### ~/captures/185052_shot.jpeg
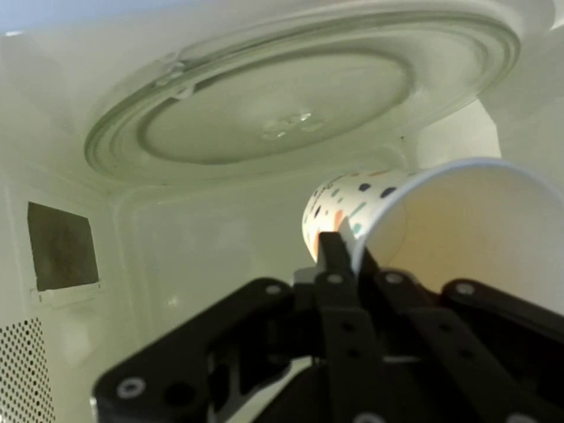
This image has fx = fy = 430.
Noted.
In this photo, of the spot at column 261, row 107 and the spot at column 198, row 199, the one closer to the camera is the spot at column 261, row 107.
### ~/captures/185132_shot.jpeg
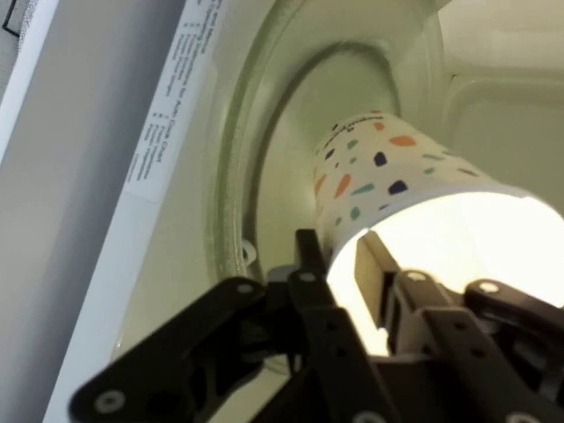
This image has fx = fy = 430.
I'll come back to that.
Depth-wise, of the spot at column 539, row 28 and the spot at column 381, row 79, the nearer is the spot at column 381, row 79.
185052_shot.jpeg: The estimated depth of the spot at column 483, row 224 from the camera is 195 millimeters.
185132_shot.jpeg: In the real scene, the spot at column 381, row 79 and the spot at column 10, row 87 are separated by 219 millimeters, point to point.
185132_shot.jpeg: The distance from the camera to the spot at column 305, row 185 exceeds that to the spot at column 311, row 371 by 165 millimeters.
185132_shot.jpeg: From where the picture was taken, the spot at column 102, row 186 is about 202 millimeters away.
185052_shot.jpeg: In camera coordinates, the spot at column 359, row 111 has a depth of 311 millimeters.
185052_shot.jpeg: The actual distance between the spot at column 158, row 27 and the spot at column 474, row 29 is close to 145 millimeters.
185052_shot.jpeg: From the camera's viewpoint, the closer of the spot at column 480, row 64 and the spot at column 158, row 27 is the spot at column 158, row 27.
